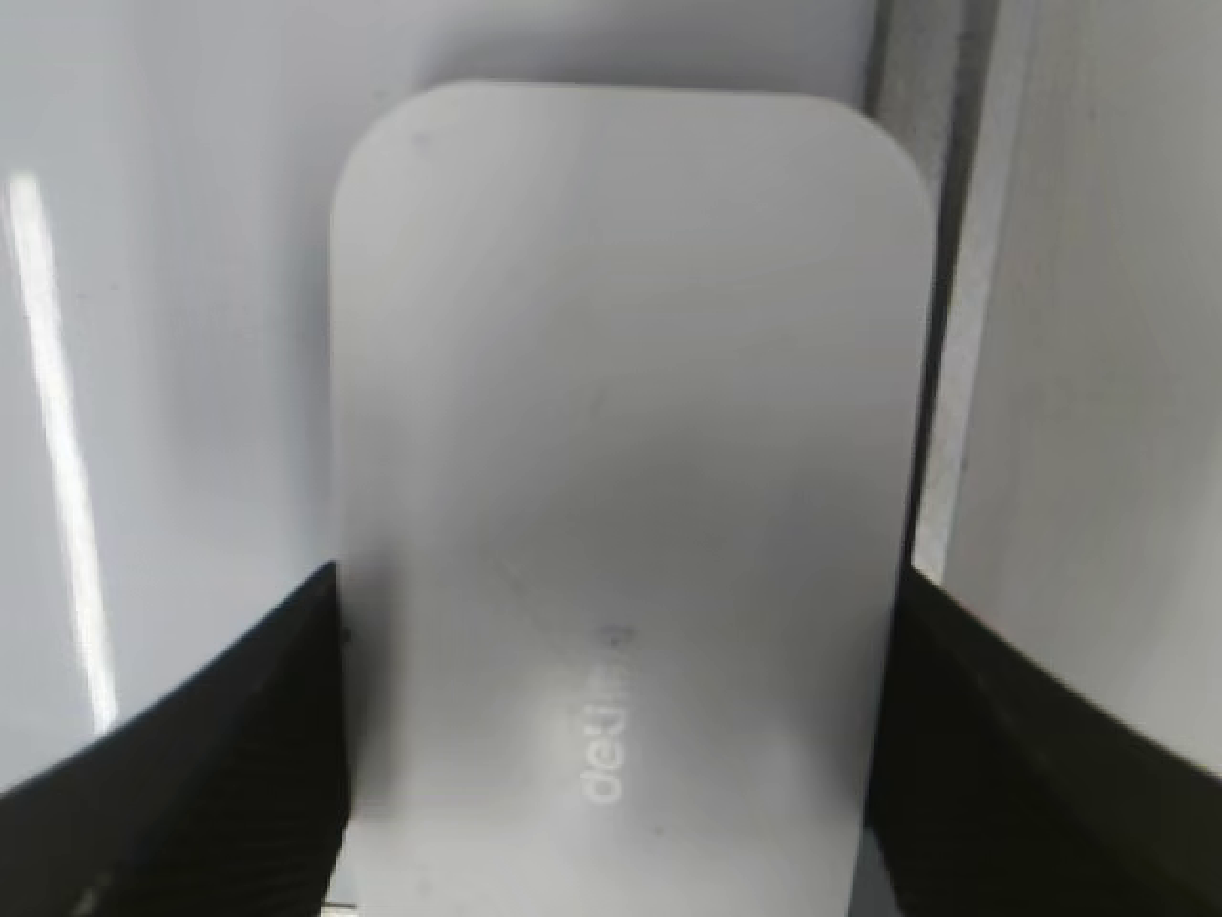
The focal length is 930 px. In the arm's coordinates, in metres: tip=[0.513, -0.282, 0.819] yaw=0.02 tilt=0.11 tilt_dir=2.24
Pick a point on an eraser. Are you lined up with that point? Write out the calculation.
Eraser: at (621, 478)
Spot straight below the gripper: (606, 620)
Error right in the picture ≈ 0.003 m
Error up in the picture ≈ 0.027 m
Picture right, in the arm's axes = (cos(yaw), sin(yaw)) = (cos(0.02), sin(0.02)) = (1.000, 0.020)
Picture up, in the arm's axes = (-sin(yaw), cos(yaw)) = (-0.020, 1.000)
Move = error right × picture right + error up × picture up = 0.003 × (1.000, 0.020) + 0.027 × (-0.020, 1.000) = (0.002, 0.027) m
Target = tip + move = (0.513, -0.282) + (0.002, 0.027) = (0.515, -0.255) m
Length of the move = √(0.002² + 0.027²) = 0.027 m
Lined up (within 0.02 m)? 0.027 ≥ 0.02, so no
